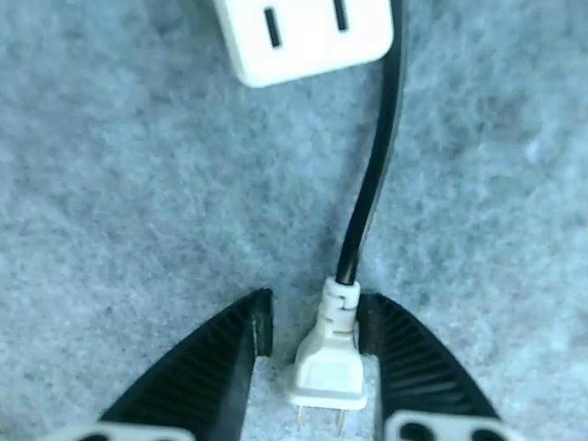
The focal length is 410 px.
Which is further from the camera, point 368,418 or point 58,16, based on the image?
point 368,418

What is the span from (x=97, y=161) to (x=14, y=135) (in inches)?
0.75

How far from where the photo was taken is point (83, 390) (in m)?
0.134

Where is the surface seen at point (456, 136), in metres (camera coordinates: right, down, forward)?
(0.035, -0.019, 0.094)

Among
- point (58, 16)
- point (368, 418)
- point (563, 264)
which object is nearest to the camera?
point (58, 16)

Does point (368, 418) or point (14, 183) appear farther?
point (368, 418)

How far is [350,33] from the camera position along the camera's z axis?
0.070 m

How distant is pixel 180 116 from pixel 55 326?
0.251 feet

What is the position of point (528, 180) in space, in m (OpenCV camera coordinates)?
(0.053, -0.010, 0.098)

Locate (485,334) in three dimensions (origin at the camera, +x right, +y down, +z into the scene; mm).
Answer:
(52, 33, 119)

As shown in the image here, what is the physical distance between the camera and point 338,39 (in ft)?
0.230

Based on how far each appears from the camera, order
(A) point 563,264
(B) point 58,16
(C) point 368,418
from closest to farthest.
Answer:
(B) point 58,16 < (A) point 563,264 < (C) point 368,418

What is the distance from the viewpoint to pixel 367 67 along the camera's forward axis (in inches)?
3.46

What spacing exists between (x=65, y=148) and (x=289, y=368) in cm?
8.4

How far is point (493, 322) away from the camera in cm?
11.7

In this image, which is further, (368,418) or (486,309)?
(368,418)

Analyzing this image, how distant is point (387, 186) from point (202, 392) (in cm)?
6.2

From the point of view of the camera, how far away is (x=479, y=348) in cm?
12.2

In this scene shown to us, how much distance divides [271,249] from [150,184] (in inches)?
1.35

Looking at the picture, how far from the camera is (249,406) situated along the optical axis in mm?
136

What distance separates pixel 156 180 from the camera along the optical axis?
0.331 ft

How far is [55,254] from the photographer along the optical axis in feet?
0.364

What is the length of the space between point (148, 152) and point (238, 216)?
0.085 ft
